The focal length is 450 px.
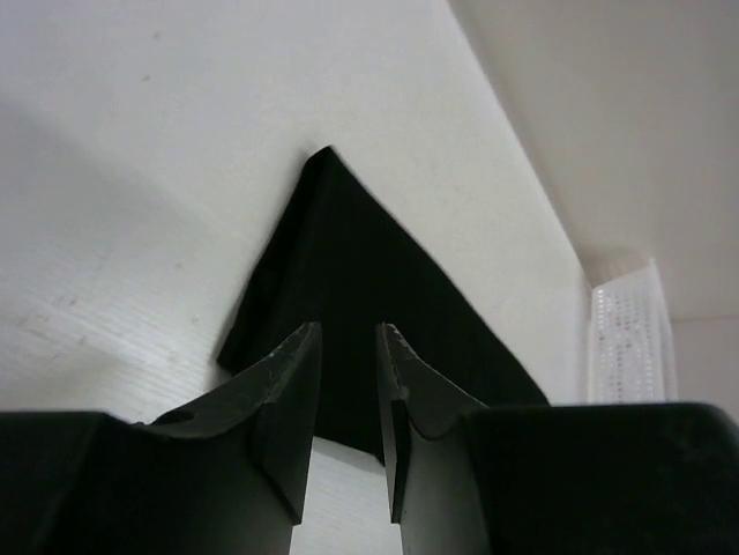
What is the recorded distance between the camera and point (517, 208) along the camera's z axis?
572 mm

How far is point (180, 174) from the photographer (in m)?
0.21

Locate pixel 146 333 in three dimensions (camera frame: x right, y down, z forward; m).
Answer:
(-0.091, 0.021, 0.189)

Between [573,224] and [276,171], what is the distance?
2.102 ft

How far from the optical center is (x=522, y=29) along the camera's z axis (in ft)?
1.69

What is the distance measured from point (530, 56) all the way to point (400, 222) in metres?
0.35

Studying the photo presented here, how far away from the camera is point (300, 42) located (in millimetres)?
291

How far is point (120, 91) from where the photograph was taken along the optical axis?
0.640 ft

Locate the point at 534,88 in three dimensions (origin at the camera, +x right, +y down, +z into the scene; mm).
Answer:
(222, -250, 572)

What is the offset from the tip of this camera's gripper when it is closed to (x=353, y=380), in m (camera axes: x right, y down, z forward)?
(0.001, 0.042, 0.125)

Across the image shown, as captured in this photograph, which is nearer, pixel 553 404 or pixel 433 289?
pixel 433 289

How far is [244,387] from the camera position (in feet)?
0.29

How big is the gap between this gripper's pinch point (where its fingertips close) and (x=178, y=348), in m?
0.09

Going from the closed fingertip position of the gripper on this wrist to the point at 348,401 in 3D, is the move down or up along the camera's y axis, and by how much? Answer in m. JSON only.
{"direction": "down", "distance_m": 0.053}

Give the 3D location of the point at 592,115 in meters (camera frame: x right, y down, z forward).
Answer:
(0.302, -0.219, 0.580)

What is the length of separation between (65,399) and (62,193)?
7.8 centimetres

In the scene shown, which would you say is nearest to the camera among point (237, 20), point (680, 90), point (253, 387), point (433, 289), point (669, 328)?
point (253, 387)

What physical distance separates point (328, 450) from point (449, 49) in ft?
1.38

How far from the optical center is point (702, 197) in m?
0.64

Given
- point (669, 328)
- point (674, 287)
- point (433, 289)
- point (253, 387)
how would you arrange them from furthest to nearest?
point (669, 328) > point (674, 287) > point (433, 289) > point (253, 387)

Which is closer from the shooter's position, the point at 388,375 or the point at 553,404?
the point at 388,375

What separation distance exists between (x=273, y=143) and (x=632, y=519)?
0.26 m

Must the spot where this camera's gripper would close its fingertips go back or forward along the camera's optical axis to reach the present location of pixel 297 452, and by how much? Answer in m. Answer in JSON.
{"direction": "back", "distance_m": 0.044}

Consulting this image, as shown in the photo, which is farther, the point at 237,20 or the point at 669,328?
the point at 669,328

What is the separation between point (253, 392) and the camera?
0.09 m

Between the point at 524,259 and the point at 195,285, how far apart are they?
45.6 cm

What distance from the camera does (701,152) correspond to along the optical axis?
57.9 cm
